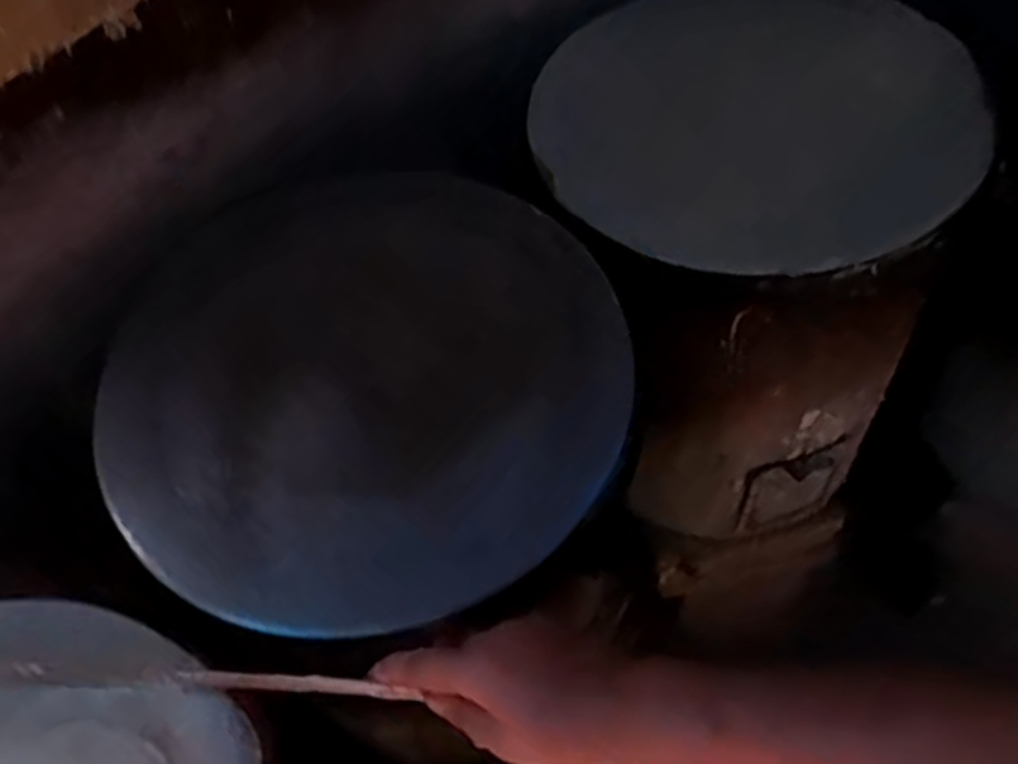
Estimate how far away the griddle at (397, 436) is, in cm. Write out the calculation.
Edges: (95, 405), (631, 405)
Actual size ≈ 37.2 cm
Size in the image = 631 − 95 = 536 px
Focal length ≈ 860 px
Distance = focal length × actual size ÷ size in the image = 860 × 37.2 ÷ 536 = 59.7 cm
